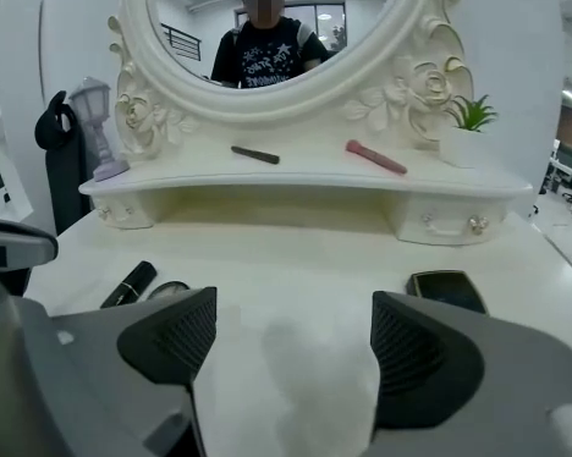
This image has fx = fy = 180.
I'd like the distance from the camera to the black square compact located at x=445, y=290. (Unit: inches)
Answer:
Maybe 5.1 in.
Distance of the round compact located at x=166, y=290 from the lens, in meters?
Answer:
It's 0.157 m away.
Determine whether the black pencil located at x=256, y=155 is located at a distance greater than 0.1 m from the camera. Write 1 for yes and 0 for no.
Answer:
1
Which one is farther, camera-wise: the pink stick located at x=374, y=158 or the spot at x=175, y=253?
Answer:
It would be the spot at x=175, y=253.
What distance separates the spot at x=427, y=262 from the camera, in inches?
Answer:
The spot at x=427, y=262 sits about 7.0 in away.
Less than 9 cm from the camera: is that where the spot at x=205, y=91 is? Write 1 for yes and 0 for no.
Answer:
0
